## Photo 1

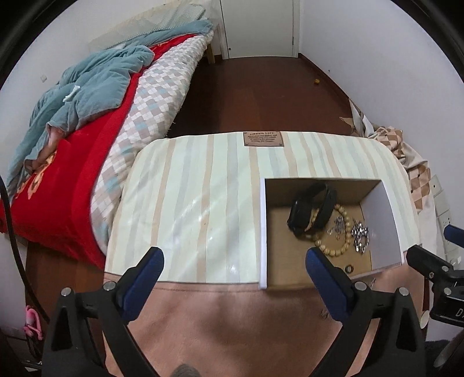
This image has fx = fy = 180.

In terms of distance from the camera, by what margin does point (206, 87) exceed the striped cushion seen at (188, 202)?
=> 103.5cm
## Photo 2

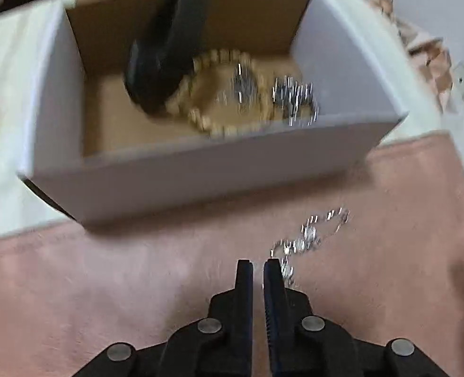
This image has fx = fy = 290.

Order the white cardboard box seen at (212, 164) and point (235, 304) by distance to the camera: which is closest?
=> point (235, 304)
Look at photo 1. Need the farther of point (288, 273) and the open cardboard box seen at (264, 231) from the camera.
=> point (288, 273)
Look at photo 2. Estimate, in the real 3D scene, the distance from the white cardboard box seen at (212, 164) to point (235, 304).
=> 6.1cm
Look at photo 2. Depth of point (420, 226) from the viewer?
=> 18.6cm
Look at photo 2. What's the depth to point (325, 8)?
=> 16.4cm
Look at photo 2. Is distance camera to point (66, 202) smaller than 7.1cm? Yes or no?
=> no
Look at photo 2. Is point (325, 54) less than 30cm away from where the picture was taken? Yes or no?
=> yes
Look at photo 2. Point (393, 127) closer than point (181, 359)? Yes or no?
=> no
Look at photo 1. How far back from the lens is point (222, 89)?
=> 125.9cm
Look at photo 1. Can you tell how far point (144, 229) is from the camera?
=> 25.9cm
